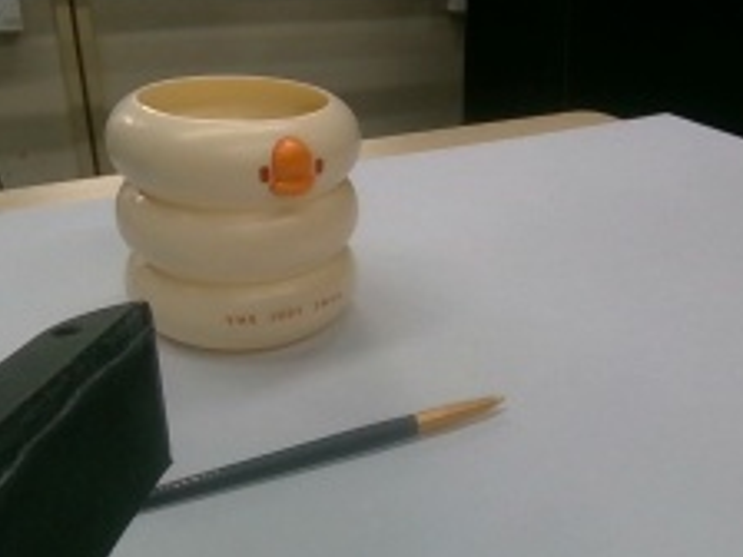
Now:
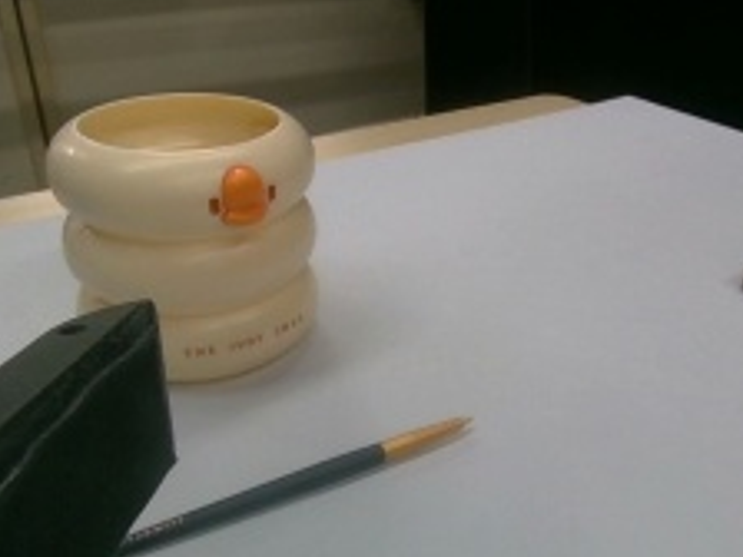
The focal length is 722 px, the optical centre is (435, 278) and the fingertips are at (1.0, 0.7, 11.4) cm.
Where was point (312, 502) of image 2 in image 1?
[343, 466]
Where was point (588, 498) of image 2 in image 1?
[617, 478]
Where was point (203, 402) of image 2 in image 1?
[241, 371]
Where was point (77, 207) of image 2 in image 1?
[133, 171]
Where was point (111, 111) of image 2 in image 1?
[168, 87]
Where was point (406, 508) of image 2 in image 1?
[430, 481]
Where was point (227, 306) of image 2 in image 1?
[270, 277]
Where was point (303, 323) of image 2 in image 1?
[341, 301]
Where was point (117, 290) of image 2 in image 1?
[165, 257]
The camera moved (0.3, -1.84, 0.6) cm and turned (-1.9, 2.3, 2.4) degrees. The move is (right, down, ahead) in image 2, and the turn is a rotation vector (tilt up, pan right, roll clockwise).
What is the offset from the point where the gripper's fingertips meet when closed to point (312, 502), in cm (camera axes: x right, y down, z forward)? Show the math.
Same point in image 1: (343, 466)
Lens distortion: small
With the camera's turn undone = (343, 466) rotated by (1.9, -2.3, -2.4) degrees = (322, 446)
Shift in y = 446 − 502 = -56 px
Pixels from centre = 446 − 278 = 168 px
Depth = (focal length × move down − pixels from centre × move ahead) ÷ shift = (722 × (-1.84) − 168 × 0.6) ÷ (-56) = (-1328.48 − 100.8) ÷ (-56) = -1429.28 ÷ (-56) = 25.5 cm
Right of the camera = (x − centre x) × depth ÷ focal length = (312 − 435) × 25.5 ÷ 722 = -4.3 cm
Down from the camera = (y − centre y) × depth ÷ focal length = (502 − 278) × 25.5 ÷ 722 = 7.9 cm
From the fingertips = (right, down, depth) − fingertips = (-4.3, 7.9, 25.5) − (1.0, 0.7, 11.4) = (-5.3, 7.2, 14.1) cm
Between the fingers? no
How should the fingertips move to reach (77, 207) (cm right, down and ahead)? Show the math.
Same point in image 1: (133, 171)
Lens distortion: small
With the camera's turn undone = (133, 171) rotated by (1.9, -2.3, -2.4) degrees = (92, 158)
Shift in y = 158 − 207 = -49 px
Pixels from centre = 158 − 278 = -120 px
Depth = (focal length × move down − pixels from centre × move ahead) ÷ shift = (722 × (-1.84) − (-120) × 0.6) ÷ (-49) = (-1328.48 − (-72)) ÷ (-49) = -1256.48 ÷ (-49) = 25.6 cm
Right of the camera = (x − centre x) × depth ÷ focal length = (77 − 435) × 25.6 ÷ 722 = -12.7 cm
Down from the camera = (y − centre y) × depth ÷ focal length = (207 − 278) × 25.6 ÷ 722 = -2.5 cm
From the fingertips = (right, down, depth) − fingertips = (-12.7, -2.5, 25.6) − (1.0, 0.7, 11.4) = (-13.7, -3.2, 14.2) cm
Between the fingers? no
